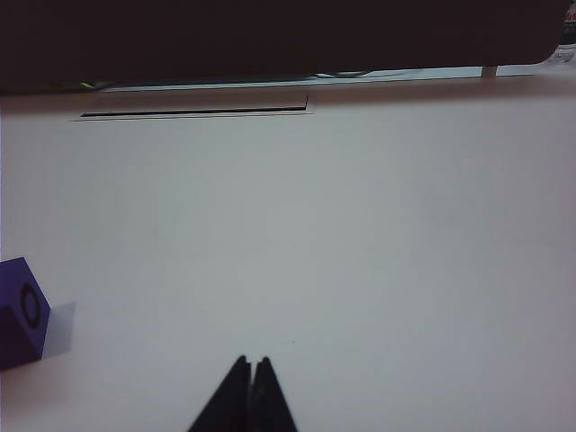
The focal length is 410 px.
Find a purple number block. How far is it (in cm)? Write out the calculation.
Position in the image: (20, 313)
Endpoints: (25, 258), (25, 364)
Size in the image = 364 - 258 = 106 px
True size: about 7.0 cm
Depth = focal length * true size / size in the image = 410 * 7.0 / 106 = 27.1 cm
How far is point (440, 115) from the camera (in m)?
0.593
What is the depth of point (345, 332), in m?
0.277
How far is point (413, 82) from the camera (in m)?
0.733
